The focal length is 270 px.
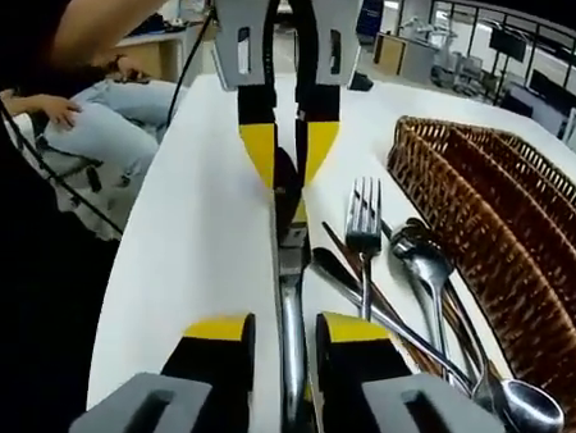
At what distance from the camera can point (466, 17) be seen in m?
3.387

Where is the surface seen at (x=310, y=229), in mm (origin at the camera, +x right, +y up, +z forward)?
(16, -9, 188)

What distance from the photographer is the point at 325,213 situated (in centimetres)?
20.2

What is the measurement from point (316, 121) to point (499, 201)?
7.65 inches

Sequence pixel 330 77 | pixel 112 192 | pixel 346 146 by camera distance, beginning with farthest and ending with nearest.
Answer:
1. pixel 112 192
2. pixel 346 146
3. pixel 330 77

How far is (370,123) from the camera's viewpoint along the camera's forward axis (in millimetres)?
350

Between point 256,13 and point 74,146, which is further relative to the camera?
point 74,146

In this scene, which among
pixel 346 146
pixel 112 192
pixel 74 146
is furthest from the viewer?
pixel 112 192

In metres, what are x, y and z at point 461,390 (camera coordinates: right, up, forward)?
(0.091, -0.093, 0.099)

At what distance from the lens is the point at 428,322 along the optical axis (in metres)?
0.137

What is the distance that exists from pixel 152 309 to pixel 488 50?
5.875 metres

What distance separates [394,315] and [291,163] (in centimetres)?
11.9

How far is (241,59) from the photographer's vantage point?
0.424 feet

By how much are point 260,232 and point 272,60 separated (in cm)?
10.9

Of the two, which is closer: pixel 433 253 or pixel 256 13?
pixel 256 13

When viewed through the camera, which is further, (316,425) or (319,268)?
(319,268)

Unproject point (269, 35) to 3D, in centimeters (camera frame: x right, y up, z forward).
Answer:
(-1.0, 10.1, 12.8)

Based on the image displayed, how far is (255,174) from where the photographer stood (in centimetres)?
23.2

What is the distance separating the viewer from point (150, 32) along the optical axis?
140.5 cm

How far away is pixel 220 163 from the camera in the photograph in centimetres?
24.0

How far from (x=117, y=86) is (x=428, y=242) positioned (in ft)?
3.523

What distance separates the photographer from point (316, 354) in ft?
0.387

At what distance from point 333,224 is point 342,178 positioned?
63 millimetres
